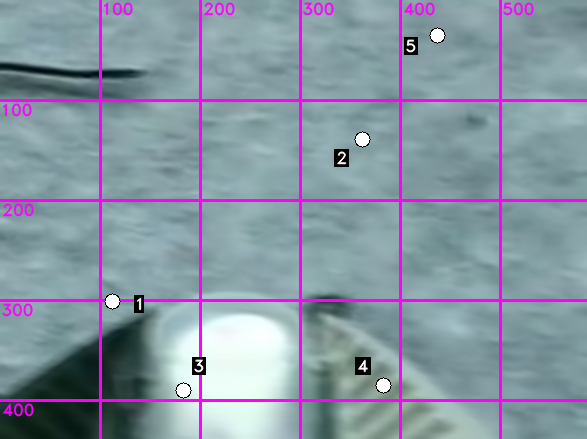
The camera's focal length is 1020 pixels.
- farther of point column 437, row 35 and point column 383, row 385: point column 437, row 35
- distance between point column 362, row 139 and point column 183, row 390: 48 mm
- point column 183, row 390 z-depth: 117 mm
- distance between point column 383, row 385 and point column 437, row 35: 52 mm
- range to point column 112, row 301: 152 mm
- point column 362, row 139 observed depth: 146 mm
